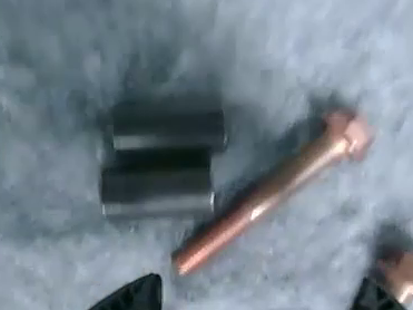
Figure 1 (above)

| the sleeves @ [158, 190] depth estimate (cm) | 15.3 |
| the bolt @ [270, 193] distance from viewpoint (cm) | 15.9 |
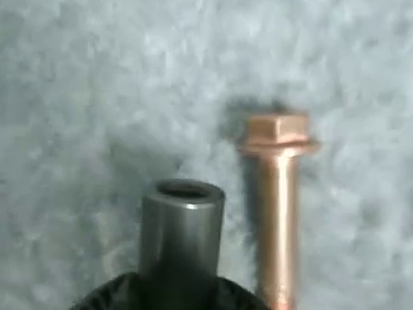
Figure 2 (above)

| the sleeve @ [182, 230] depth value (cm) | 11.2 |
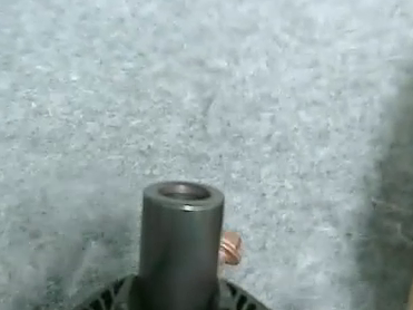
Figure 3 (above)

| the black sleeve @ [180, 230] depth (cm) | 11.2 |
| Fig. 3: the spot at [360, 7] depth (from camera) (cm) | 29.4 |
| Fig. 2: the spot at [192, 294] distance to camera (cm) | 11.6 |
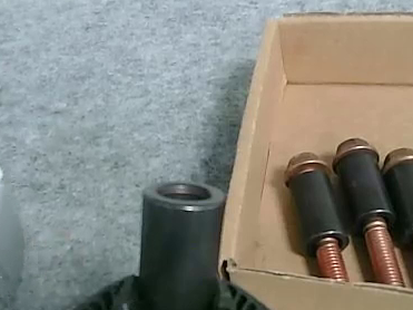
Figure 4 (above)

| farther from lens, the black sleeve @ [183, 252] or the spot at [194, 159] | spot at [194, 159] |
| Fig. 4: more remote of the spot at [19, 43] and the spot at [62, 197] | spot at [19, 43] |
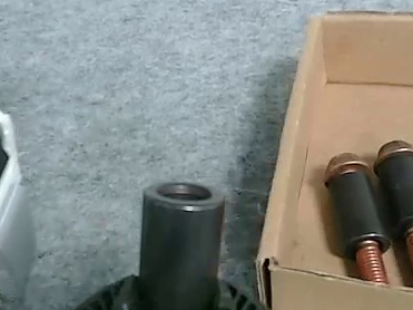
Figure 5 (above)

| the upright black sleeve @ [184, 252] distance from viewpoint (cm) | 11.4 |
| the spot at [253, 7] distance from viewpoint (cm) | 35.5 |
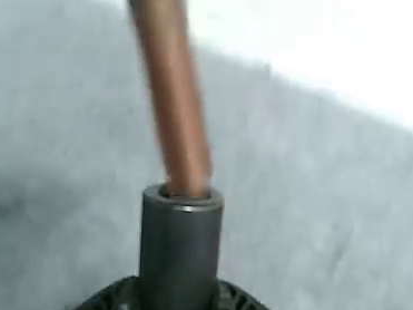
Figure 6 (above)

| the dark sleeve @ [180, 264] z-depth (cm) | 11.5 |
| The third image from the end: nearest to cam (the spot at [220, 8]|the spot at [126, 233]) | spot at [126, 233] |
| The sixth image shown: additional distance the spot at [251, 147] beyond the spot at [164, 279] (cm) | 23.4 |
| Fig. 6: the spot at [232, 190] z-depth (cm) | 30.9 |
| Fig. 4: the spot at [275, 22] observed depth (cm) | 26.2 |
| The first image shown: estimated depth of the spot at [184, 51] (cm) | 16.7 |
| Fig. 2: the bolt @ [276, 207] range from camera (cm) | 12.5 |
